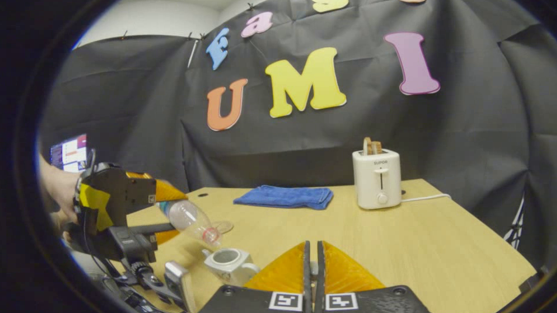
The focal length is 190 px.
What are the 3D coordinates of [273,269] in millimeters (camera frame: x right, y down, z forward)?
(-7, 78, 96)

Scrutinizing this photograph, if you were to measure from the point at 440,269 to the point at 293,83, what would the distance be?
0.862m

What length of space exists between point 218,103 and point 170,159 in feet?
1.689

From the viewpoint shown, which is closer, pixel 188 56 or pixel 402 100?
pixel 402 100

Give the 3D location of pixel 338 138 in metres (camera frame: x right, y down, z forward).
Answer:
(0.224, -0.078, 0.670)

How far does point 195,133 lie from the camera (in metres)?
1.084

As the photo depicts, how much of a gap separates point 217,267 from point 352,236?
0.875 ft

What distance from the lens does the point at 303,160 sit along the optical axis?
75.6 centimetres

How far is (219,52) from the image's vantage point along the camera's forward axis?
1.092 m

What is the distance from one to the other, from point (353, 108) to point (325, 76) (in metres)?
0.202

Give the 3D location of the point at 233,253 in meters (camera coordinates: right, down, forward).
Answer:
(-0.074, 0.158, 0.234)

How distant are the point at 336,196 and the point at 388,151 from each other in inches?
9.76

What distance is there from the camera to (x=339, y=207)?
0.499 m

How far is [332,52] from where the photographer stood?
646mm

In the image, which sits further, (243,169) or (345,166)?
(243,169)

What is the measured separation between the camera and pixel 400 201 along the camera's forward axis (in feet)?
1.334

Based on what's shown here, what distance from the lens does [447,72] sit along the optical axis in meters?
0.368

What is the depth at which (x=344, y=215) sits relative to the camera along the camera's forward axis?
17.22 inches

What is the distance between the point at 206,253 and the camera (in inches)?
9.20

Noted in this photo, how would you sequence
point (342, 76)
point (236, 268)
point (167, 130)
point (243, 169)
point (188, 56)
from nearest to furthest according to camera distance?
point (236, 268) → point (342, 76) → point (243, 169) → point (167, 130) → point (188, 56)

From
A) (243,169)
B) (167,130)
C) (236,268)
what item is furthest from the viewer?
(167,130)

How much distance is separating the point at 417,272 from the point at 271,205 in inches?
19.14

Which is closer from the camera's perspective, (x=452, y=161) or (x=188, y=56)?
(x=452, y=161)
